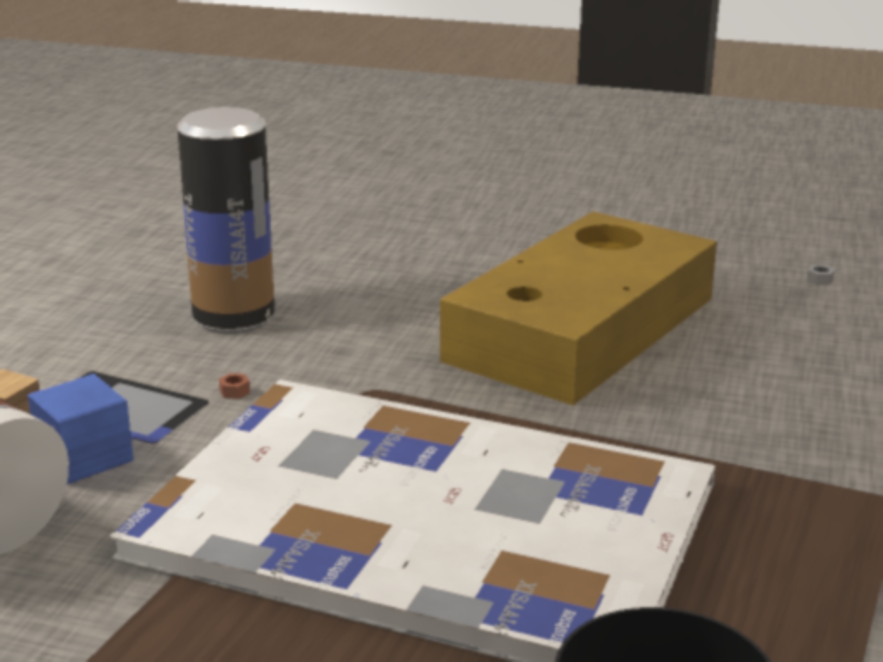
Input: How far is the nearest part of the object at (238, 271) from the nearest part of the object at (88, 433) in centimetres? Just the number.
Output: 13
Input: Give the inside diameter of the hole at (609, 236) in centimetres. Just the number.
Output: 5
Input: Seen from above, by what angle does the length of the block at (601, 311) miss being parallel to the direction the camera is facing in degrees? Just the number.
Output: 35
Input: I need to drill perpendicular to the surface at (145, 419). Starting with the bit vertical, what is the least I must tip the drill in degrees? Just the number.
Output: 0
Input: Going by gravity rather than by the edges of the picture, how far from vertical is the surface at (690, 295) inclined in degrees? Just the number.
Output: 0
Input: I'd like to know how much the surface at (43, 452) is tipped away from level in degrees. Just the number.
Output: 90
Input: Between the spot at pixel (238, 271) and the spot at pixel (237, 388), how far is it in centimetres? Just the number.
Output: 9
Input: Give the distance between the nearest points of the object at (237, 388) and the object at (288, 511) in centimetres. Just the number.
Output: 2
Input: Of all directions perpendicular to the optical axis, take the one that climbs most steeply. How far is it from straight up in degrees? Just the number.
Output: 26
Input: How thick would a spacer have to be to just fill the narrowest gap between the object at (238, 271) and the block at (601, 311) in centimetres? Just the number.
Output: 12
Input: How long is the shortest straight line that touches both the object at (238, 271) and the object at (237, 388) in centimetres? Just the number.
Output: 7
